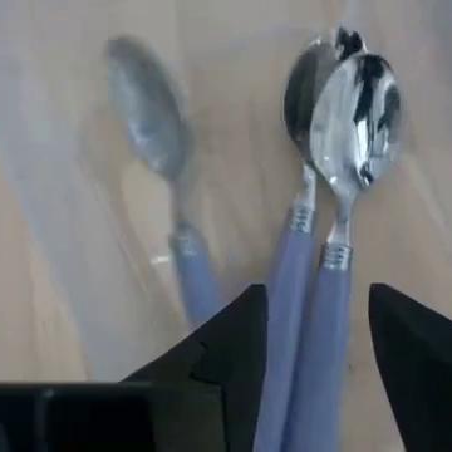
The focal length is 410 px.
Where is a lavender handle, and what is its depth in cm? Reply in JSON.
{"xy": [312, 422], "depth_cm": 14.1}
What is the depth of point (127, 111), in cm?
16.7
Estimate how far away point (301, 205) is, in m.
0.160
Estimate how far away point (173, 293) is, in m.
0.155
